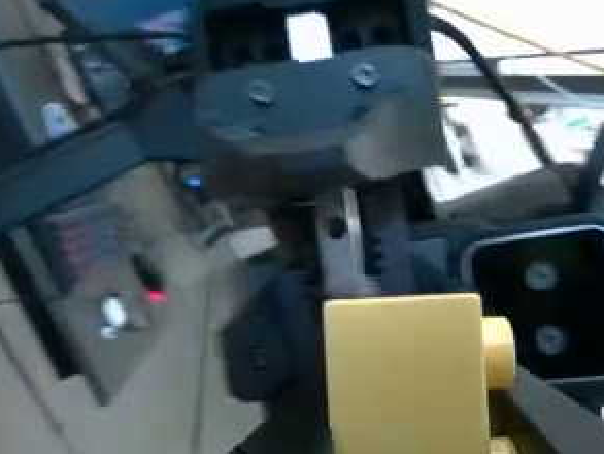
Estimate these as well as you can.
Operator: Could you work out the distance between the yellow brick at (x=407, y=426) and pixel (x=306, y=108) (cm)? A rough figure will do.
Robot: approx 10cm
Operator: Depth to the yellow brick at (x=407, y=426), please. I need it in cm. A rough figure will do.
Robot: I'd estimate 8cm.
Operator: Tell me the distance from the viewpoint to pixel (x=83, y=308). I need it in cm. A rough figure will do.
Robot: Close to 103cm.
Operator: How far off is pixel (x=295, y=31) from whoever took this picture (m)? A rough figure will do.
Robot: Pixel (x=295, y=31) sits about 0.18m away.
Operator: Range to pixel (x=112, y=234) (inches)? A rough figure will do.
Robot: It's roughly 50in from the lens.
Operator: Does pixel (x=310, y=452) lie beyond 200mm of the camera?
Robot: no
